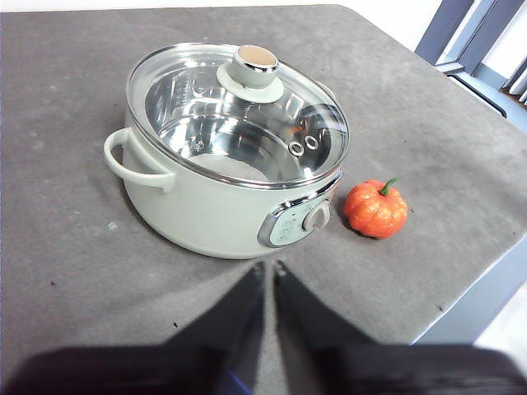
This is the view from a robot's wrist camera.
1. Figure out whether the orange pumpkin lies left or right of the hand.
right
2. Figure out whether the knob at (317, 218) lies left or right of the hand.
right
3. Figure out whether the pot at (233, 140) lies left or right of the hand.
left
4. how far till the fingertips are even with the pot
Roughly is fine.
39 centimeters
